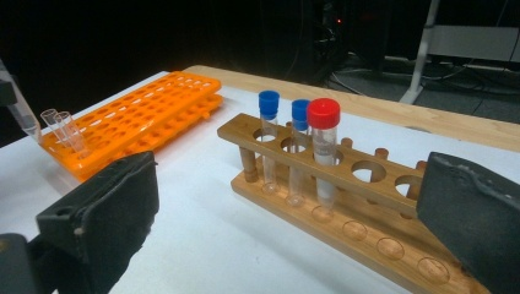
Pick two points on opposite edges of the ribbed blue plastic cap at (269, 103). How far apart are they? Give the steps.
Physical size ≈ 2.2 cm
Opposite edges: (269, 91), (269, 119)
Size in the image = 119 - 91 = 28 px
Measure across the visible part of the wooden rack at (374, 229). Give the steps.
Physical size ≈ 9.2 cm
Opposite edges: (333, 247), (387, 152)
Size in the image = √((387 - 333)² + (247 - 152)²) = 109 px
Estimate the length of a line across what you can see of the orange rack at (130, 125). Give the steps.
Physical size ≈ 23.8 cm
Opposite edges: (59, 162), (220, 84)
Size in the image = √((220 - 59)² + (162 - 84)²) = 179 px
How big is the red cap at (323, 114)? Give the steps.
Physical size ≈ 2.1 cm
Opposite edges: (323, 98), (323, 129)
Size in the image = 129 - 98 = 31 px
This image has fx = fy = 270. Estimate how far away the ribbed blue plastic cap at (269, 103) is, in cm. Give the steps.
Depth = focal length × physical size / size in the image = 270 × 2.2 / 28 = 21.2 cm
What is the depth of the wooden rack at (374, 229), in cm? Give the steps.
Depth = focal length × physical size / size in the image = 270 × 9.2 / 109 = 22.8 cm
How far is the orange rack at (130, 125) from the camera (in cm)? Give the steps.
Depth = focal length × physical size / size in the image = 270 × 23.8 / 179 = 35.9 cm
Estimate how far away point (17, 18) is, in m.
0.843
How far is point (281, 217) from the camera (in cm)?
26.2
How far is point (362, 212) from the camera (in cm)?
23.9
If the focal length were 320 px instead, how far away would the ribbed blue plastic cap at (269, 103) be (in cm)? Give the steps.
Depth = focal length × physical size / size in the image = 320 × 2.2 / 28 = 25.1 cm
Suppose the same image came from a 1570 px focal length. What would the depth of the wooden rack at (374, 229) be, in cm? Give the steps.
Depth = focal length × physical size / size in the image = 1570 × 9.2 / 109 = 132.5 cm
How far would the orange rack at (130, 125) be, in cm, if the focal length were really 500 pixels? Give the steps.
Depth = focal length × physical size / size in the image = 500 × 23.8 / 179 = 66.5 cm
